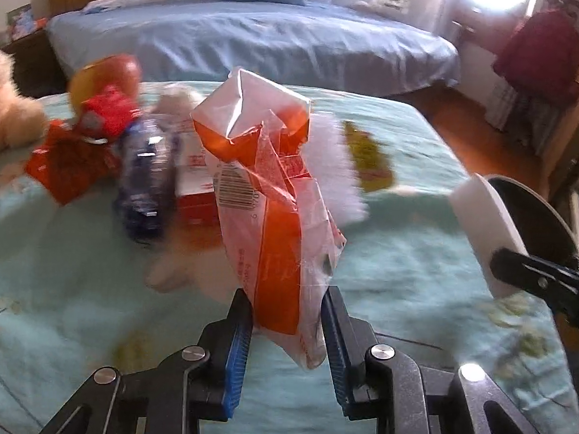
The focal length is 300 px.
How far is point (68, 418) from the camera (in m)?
0.04
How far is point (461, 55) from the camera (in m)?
1.94
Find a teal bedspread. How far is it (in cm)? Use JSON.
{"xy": [39, 325], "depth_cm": 13.2}
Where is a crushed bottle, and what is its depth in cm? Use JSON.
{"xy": [146, 174], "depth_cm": 19.0}
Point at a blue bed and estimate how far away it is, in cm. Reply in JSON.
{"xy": [254, 38], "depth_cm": 52.2}
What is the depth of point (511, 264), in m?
0.13
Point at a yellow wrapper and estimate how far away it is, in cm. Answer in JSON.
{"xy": [368, 155], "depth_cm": 21.9}
